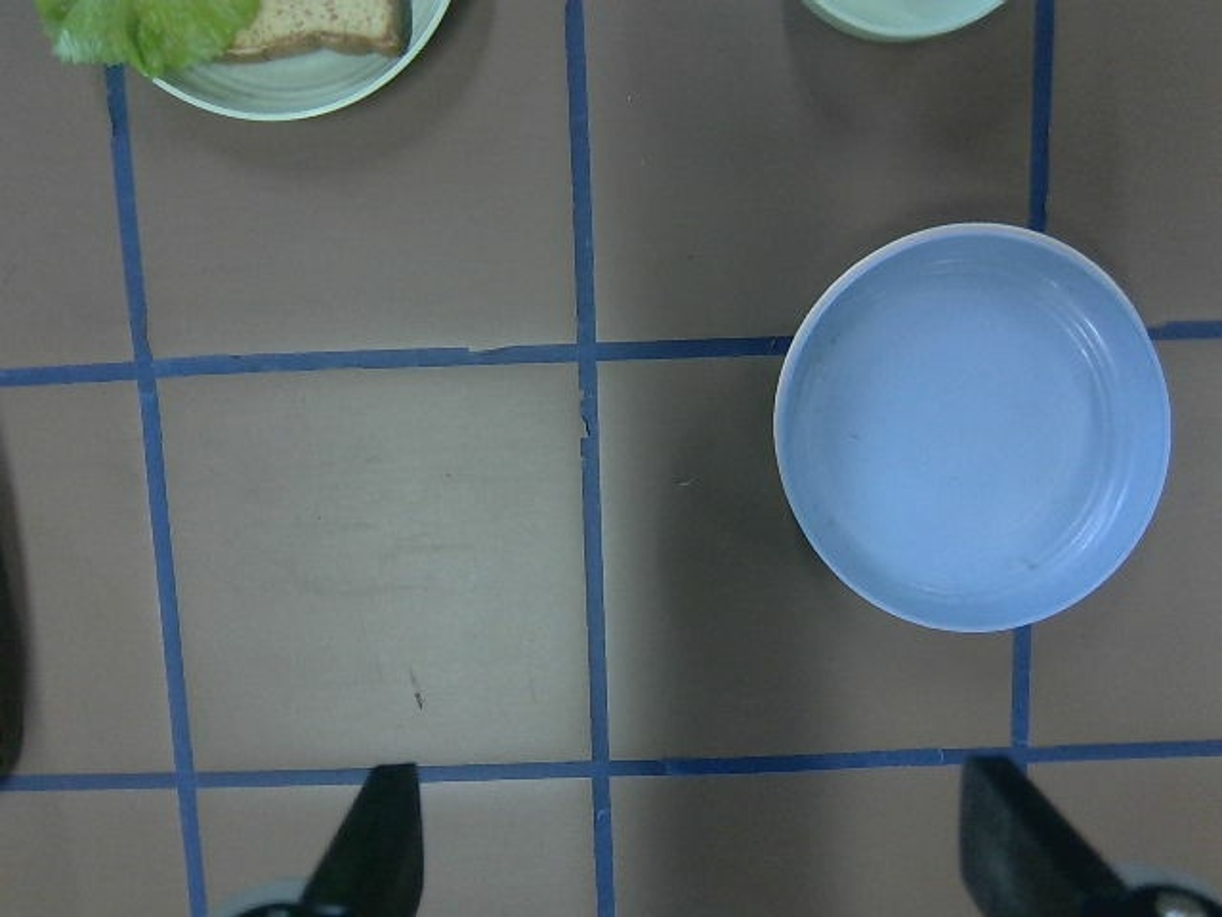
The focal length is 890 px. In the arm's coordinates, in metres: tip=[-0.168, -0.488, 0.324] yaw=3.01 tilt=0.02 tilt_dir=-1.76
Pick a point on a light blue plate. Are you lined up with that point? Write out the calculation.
Light blue plate: pixel (974, 419)
Spot straight below the gripper: (642, 513)
Error right in the picture ≈ 0.177 m
Error up in the picture ≈ 0.049 m
Picture right, in the arm's axes = (cos(yaw), sin(yaw)) = (cos(3.01), sin(3.01)) = (-0.991, 0.131)
Picture up, in the arm's axes = (-sin(yaw), cos(yaw)) = (-0.131, -0.991)
Move = error right · picture right + error up · picture up = 0.177 · (-0.991, 0.131) + 0.049 · (-0.131, -0.991) = (-0.182, -0.025) m
Target = tip + move = (-0.168, -0.488) + (-0.182, -0.025) = (-0.350, -0.513) m
Distance to move = √((-0.182)² + (-0.025)²) = 0.184 m
Lined up (within 0.02 m)? 0.184 ≥ 0.02, so no
